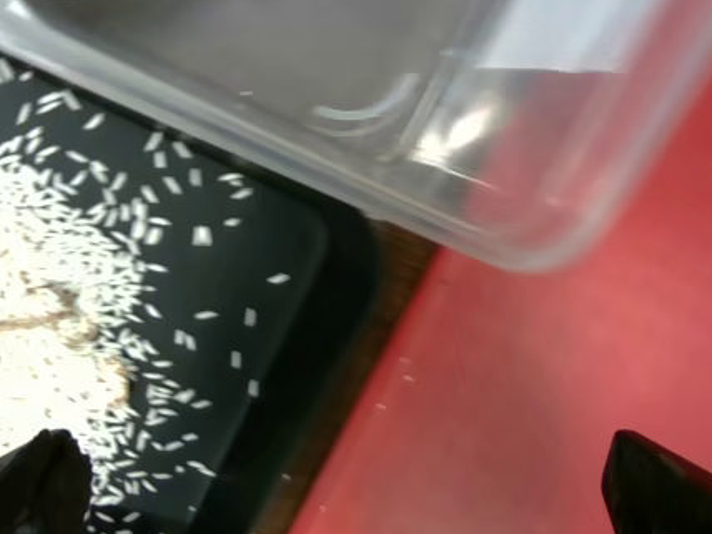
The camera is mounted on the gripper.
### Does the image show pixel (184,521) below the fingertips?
Yes.

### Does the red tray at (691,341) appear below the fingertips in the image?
No.

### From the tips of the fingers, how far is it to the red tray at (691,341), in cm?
Around 25 cm, I'd say.

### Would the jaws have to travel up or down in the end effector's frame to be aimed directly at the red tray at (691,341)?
Go down.

